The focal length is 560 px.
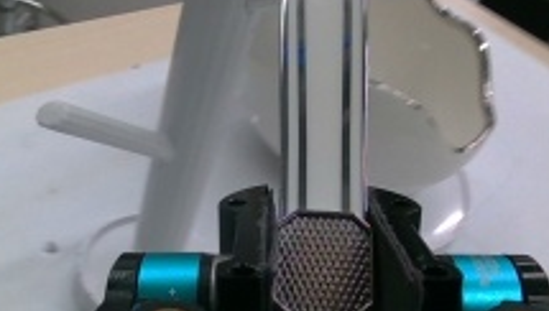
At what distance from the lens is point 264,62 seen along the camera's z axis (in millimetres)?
243

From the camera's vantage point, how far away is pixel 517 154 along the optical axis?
41.3 centimetres

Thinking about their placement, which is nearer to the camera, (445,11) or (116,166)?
(116,166)

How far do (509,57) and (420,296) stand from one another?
53.4 centimetres

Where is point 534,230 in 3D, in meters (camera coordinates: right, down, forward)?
(0.162, 0.047, 0.345)

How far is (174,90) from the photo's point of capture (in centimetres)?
15.7

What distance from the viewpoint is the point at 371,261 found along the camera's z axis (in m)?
0.10

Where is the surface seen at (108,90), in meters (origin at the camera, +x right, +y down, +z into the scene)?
(-0.094, -0.036, 0.316)

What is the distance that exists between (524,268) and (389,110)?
0.14 metres

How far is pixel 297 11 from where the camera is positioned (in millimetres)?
109

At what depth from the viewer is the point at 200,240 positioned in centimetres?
23.6

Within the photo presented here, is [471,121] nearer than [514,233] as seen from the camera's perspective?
Yes

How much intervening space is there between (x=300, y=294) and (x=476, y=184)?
0.979 feet

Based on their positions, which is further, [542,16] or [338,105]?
[542,16]

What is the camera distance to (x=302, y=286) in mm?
94

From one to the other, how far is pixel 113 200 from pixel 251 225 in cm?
17.5

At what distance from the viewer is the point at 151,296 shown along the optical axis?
0.08m

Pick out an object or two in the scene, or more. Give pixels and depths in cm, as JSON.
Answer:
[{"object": "peg", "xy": [98, 126], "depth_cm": 13.6}]
